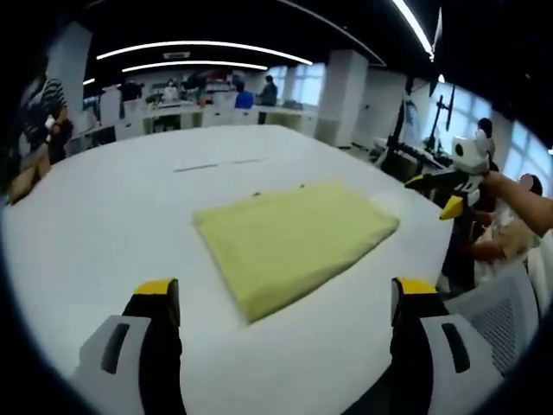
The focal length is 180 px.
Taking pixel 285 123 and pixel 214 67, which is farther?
pixel 214 67

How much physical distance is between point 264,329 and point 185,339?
86 millimetres

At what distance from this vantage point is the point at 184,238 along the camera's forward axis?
24.7cm

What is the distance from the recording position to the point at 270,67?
5.187m

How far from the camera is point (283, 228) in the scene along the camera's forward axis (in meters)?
0.299

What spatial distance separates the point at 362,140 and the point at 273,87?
2740 mm

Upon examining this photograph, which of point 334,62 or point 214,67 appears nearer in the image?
point 334,62

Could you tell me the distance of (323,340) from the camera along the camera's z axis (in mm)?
153

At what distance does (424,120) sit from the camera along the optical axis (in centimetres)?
304.1

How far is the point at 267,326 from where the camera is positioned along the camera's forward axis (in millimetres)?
162

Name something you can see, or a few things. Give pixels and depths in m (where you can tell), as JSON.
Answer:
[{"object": "bare white table", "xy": [104, 216]}, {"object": "yellow garment", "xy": [289, 238], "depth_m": 0.284}]

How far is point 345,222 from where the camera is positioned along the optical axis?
0.341 m

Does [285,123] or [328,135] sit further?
[328,135]

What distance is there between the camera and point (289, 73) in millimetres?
5000

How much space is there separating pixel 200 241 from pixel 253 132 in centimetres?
77.5

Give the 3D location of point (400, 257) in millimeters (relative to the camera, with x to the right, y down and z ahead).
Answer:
(211, 97, 275)

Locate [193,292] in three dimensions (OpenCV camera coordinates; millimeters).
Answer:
(-107, 104, 178)

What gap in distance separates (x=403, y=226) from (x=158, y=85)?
6615 millimetres
